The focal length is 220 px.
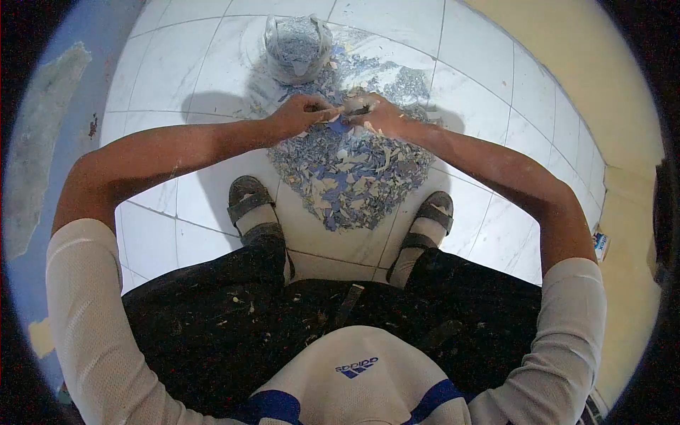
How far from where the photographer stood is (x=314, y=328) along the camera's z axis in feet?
0.920

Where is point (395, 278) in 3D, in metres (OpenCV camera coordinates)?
(0.149, 0.165, 0.531)

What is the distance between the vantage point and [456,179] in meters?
0.521

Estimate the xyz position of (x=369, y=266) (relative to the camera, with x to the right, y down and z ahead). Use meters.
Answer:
(0.087, 0.141, 0.575)

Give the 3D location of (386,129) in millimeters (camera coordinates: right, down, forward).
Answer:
(80, -139, 331)

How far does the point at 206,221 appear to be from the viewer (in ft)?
1.647

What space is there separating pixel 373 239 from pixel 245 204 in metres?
0.326

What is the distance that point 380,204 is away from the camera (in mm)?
510

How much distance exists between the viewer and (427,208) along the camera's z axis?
0.513m

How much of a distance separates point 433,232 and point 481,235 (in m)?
0.218

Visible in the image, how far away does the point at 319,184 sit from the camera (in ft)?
1.585

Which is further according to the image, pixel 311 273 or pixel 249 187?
pixel 311 273

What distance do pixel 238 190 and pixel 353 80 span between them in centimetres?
36.7

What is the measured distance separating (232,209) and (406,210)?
42.8 centimetres

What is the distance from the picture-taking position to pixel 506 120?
465 millimetres

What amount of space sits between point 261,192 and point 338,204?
0.595ft

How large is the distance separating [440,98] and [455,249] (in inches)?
17.02

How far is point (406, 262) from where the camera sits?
19.97 inches

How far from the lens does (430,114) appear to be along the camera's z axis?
0.460 meters
